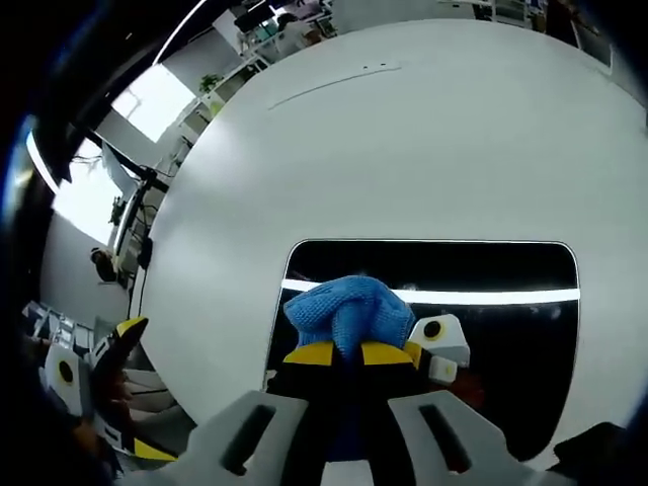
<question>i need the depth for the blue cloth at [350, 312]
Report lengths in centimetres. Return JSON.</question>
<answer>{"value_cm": 10.2}</answer>
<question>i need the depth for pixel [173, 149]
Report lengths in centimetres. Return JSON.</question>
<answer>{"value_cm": 305.7}</answer>
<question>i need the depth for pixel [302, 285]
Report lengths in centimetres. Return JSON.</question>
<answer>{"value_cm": 16.8}</answer>
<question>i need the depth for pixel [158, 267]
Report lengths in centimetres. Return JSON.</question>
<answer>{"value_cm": 34.3}</answer>
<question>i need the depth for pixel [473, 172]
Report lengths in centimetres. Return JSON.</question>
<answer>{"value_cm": 14.3}</answer>
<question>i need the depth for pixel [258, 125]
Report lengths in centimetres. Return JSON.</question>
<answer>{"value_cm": 35.5}</answer>
